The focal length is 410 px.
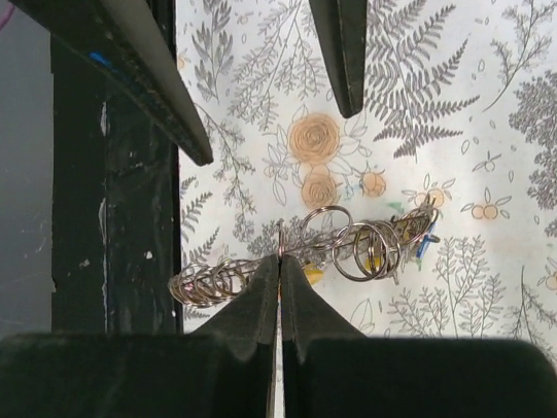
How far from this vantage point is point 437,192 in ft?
0.920

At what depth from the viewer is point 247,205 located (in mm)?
315

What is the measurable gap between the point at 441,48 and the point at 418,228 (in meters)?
0.133

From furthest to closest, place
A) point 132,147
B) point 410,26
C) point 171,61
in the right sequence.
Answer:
point 132,147 → point 410,26 → point 171,61

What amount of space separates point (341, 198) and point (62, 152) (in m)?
0.257

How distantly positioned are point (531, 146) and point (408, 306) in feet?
0.447

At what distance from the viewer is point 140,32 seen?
0.102m

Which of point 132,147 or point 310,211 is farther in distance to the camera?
point 132,147

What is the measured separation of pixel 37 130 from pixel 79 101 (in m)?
0.051

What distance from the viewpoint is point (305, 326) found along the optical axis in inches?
3.21

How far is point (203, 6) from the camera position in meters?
0.349

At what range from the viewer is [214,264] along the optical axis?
12.45 inches

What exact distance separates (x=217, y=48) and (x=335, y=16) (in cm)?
26.3

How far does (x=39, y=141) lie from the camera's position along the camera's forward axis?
1.241ft

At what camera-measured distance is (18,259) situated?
36.7 cm

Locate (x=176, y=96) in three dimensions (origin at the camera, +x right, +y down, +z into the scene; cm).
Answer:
(-2.8, -3.2, 11.4)

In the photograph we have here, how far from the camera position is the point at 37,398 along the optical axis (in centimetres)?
3.1

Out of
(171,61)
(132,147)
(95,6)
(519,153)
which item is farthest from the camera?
(132,147)

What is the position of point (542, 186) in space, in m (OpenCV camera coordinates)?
(0.175, -0.015, 0.263)

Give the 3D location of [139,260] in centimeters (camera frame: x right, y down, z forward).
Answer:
(-11.5, 4.3, 33.6)

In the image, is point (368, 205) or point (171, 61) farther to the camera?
point (368, 205)

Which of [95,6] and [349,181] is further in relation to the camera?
[349,181]

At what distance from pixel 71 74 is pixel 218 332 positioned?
0.380 m
